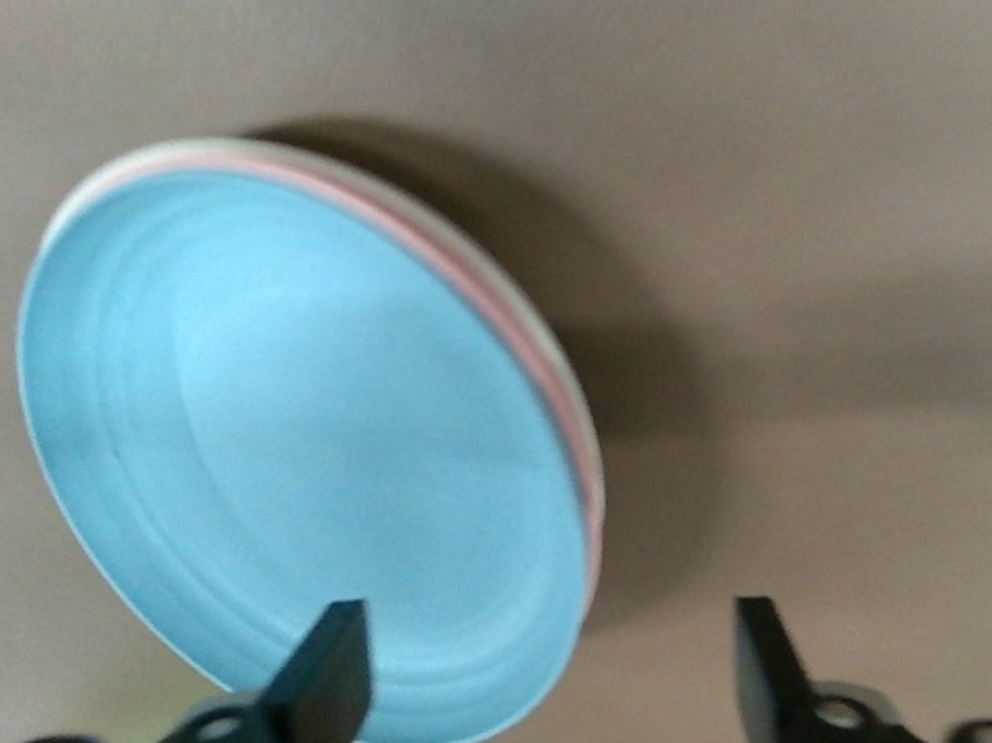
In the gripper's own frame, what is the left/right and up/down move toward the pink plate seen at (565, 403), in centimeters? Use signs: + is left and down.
[-0.1, -3.7]
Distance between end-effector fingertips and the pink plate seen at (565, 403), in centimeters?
5.9
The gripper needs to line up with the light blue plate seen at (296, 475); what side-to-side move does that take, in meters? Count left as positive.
0.092
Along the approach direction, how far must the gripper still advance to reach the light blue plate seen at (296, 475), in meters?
0.103
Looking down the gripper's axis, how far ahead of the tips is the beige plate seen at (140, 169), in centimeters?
5.2
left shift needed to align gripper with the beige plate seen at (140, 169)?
Yes
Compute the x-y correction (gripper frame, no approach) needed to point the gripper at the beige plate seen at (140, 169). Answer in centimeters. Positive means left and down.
[10.9, -9.7]
